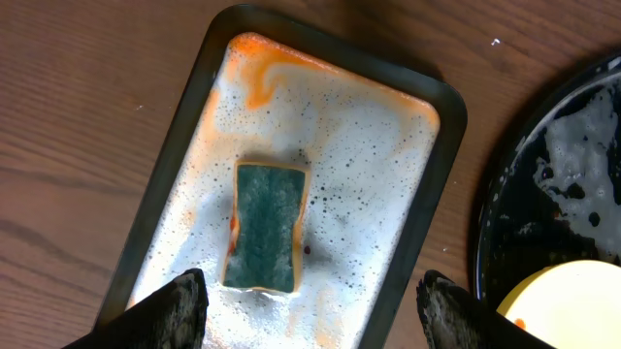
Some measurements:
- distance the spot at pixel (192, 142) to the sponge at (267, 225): 8.6 cm
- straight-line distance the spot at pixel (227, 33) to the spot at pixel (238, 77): 3.4 cm
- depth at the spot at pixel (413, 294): 25.6 cm
